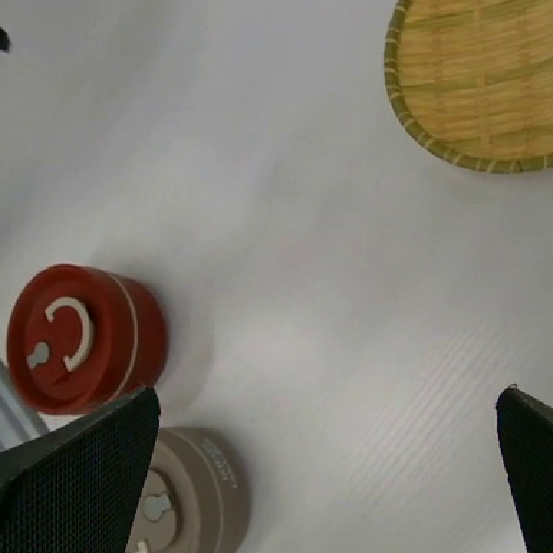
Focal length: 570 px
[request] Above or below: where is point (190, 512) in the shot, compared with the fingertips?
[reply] below
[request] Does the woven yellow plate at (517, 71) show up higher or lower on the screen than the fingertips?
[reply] higher
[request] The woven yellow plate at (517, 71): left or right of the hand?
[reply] right
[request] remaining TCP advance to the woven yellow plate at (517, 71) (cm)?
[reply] 26.6
